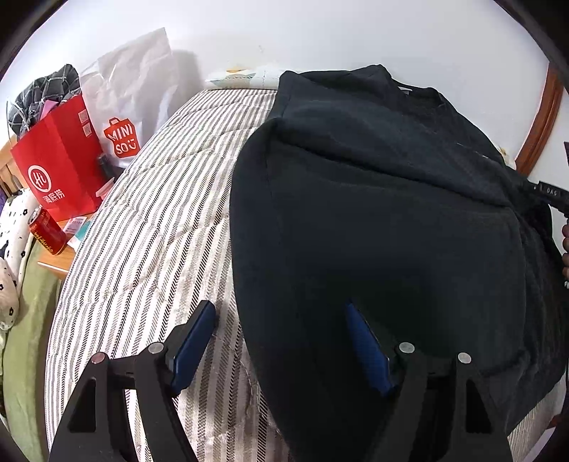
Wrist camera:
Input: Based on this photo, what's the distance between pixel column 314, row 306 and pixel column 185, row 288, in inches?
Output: 3.1 in.
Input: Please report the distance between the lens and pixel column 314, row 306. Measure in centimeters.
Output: 12.0 cm.
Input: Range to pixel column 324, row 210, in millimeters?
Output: 154 mm.
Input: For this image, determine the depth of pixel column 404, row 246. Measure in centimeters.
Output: 14.2 cm.
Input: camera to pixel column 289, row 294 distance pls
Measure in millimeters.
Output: 119 mm.
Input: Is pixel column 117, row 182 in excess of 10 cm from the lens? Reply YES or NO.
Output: YES.
